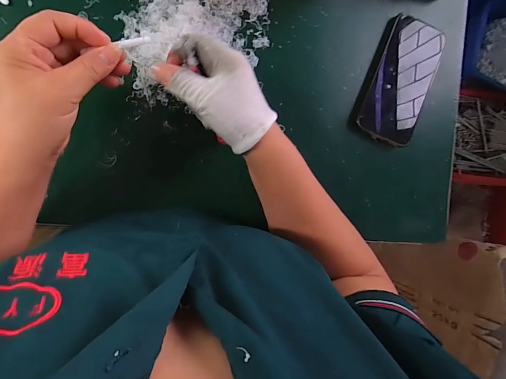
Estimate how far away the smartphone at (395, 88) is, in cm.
40.1
